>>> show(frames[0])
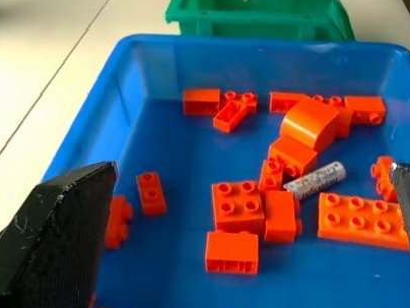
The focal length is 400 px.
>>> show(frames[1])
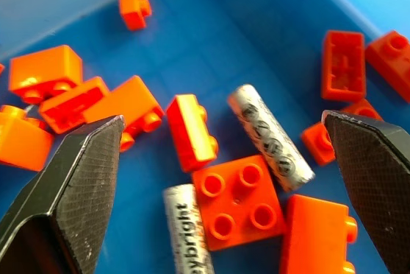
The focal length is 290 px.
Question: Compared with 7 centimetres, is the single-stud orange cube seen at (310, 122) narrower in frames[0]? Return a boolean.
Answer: True

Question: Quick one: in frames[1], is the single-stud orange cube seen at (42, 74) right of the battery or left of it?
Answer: Left

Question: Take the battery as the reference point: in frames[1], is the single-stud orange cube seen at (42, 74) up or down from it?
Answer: Up

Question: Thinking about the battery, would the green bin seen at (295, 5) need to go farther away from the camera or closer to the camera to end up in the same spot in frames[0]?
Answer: Closer

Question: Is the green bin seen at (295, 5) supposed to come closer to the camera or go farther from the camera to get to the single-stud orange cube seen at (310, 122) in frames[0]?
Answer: Closer

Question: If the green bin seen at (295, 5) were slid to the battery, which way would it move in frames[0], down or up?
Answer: Down

